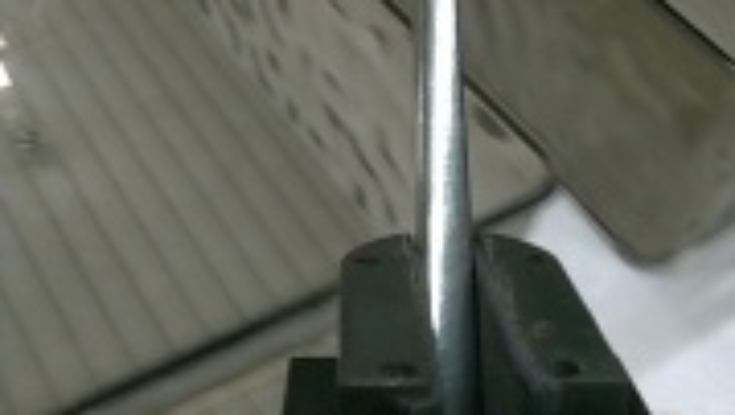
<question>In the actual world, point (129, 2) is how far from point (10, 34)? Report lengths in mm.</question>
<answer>~41 millimetres</answer>
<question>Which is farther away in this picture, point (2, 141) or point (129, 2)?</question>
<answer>Point (129, 2) sits farther back.</answer>
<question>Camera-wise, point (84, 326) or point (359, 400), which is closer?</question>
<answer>Point (359, 400) is closer.</answer>
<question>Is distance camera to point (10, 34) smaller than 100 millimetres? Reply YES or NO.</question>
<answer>NO</answer>
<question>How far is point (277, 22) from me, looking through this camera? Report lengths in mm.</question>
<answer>About 266 millimetres from the camera.</answer>
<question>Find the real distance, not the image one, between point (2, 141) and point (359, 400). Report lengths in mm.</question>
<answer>Around 221 millimetres.</answer>
